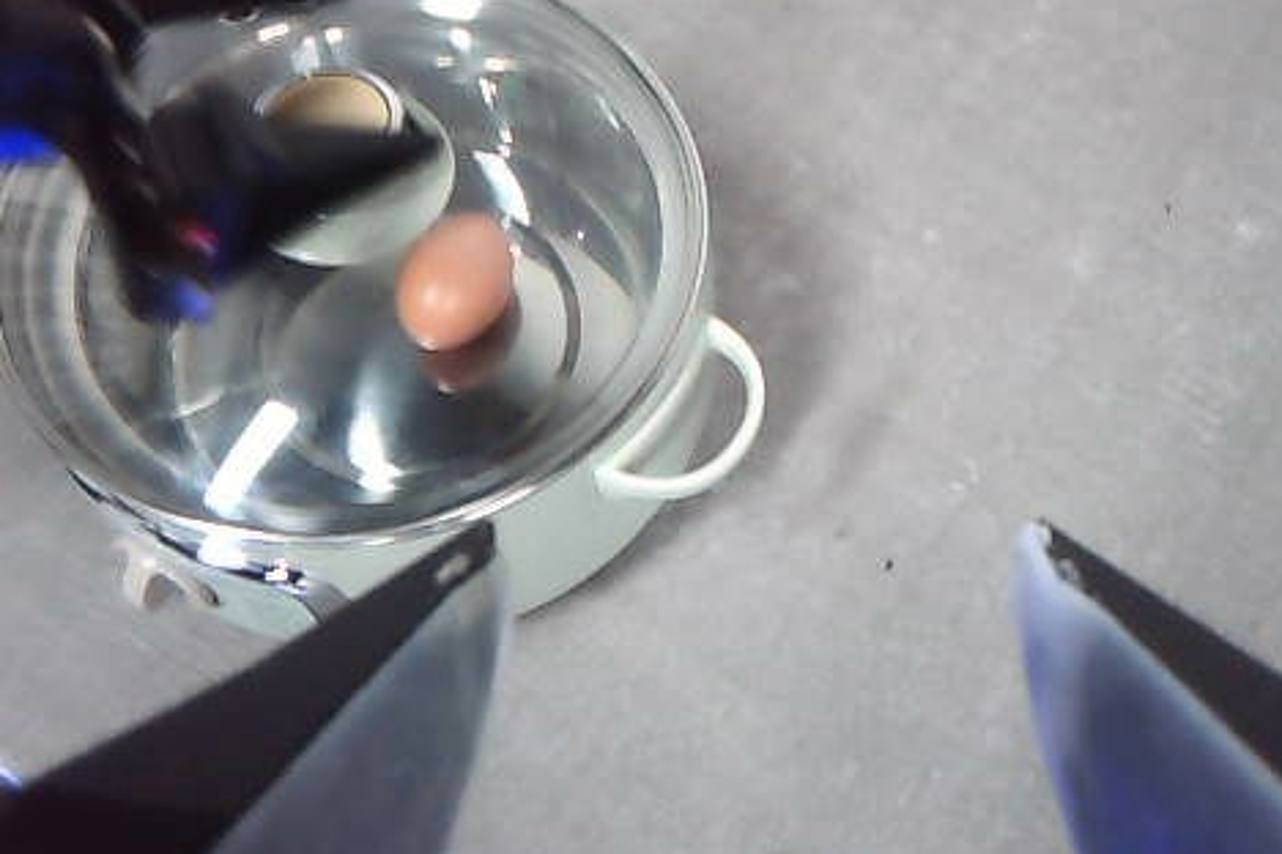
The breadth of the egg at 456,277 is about 4.3 cm.
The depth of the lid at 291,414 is 51.0 cm.
